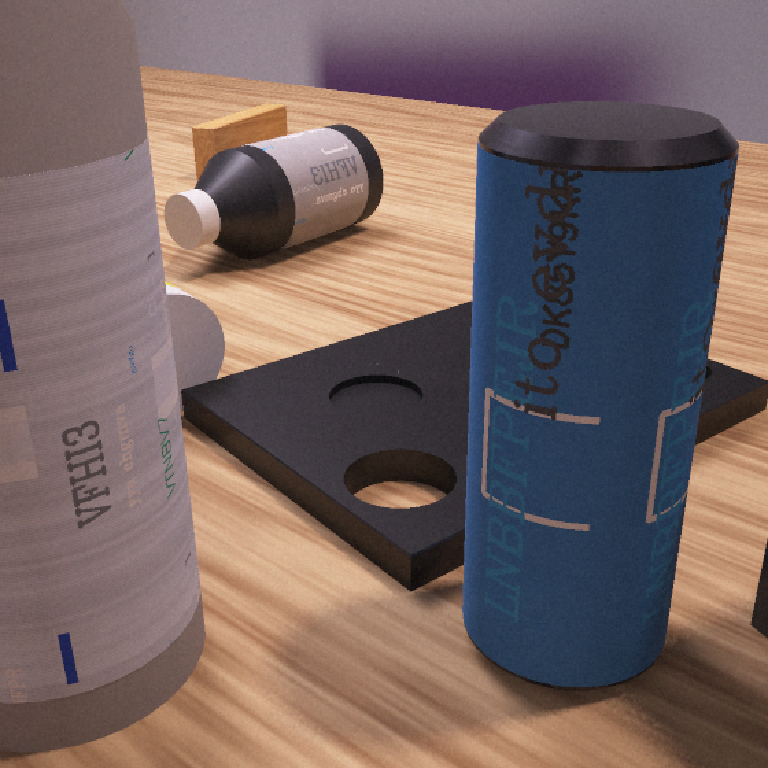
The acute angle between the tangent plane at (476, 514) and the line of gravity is 0°.
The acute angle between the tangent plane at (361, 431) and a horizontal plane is 0°.
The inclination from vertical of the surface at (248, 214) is 3°.
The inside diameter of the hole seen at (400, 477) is 3.6cm.
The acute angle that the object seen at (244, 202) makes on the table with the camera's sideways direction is 52°.
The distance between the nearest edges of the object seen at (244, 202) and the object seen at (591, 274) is 29.0cm.
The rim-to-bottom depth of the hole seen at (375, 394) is 0.3cm.
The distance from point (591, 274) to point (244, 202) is 35.3cm.
